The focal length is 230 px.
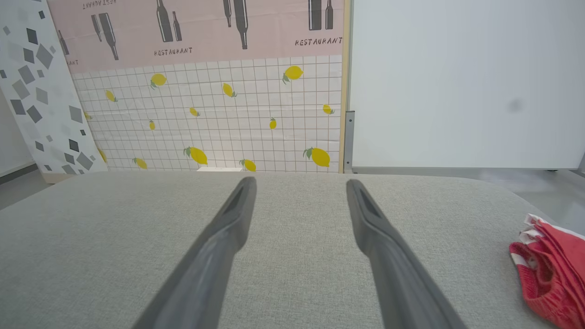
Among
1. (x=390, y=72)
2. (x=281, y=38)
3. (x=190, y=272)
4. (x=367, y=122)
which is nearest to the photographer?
(x=190, y=272)

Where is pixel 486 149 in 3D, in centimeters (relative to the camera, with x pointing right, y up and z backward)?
(88.3, 6.8, -102.4)

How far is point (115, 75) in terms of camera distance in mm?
996

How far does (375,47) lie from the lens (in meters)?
0.932

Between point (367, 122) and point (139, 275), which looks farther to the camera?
point (367, 122)

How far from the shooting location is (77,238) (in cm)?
33.4

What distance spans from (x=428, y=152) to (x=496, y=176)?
34.9 cm

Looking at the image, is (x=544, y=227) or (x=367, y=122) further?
(x=367, y=122)

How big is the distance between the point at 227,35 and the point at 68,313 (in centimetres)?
90.8

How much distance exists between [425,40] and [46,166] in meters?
2.085

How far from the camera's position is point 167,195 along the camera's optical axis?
437 mm

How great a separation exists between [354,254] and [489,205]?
0.271m

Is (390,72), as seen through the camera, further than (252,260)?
Yes

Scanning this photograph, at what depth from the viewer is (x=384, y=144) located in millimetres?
1090

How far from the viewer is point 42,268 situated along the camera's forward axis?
28.7cm

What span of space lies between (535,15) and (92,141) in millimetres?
2031

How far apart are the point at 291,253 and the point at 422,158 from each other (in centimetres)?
102.4

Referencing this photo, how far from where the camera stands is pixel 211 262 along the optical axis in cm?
6.9

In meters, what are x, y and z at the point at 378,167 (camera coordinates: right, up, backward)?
(0.432, -0.014, -1.144)

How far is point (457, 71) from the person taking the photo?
3.006 ft

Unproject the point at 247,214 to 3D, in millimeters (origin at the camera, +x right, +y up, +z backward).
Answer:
(-18, -20, -93)

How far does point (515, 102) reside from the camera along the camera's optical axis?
0.927m

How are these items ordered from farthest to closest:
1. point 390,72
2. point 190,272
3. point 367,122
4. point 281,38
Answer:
point 367,122 > point 390,72 > point 281,38 > point 190,272
